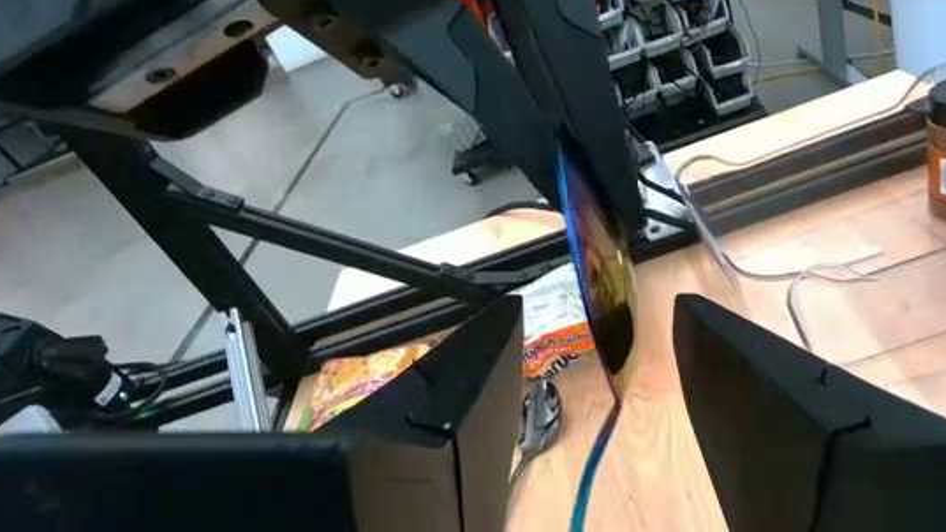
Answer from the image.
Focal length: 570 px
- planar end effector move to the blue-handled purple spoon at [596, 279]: left by 0 mm / up by 7 mm
